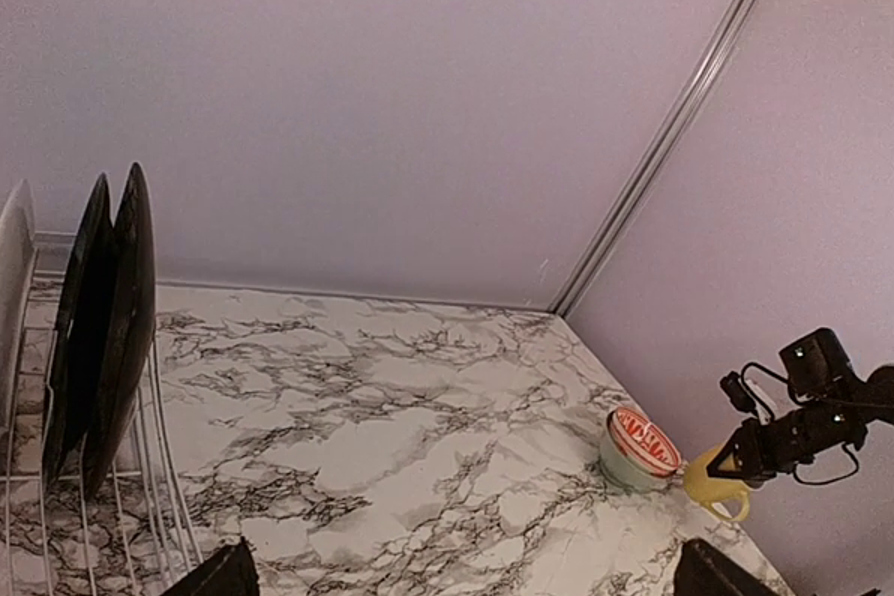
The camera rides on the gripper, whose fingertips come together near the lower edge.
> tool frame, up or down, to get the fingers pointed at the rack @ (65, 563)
In the gripper's frame, pointing straight at the rack @ (65, 563) requires the gripper to move down.
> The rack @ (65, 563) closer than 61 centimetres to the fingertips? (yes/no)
yes
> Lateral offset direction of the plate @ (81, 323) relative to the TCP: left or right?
Relative to the gripper, the plate @ (81, 323) is on the left.
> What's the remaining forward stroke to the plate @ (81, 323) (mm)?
Along where the gripper points, the separation between its tips and the plate @ (81, 323) is 125 millimetres.
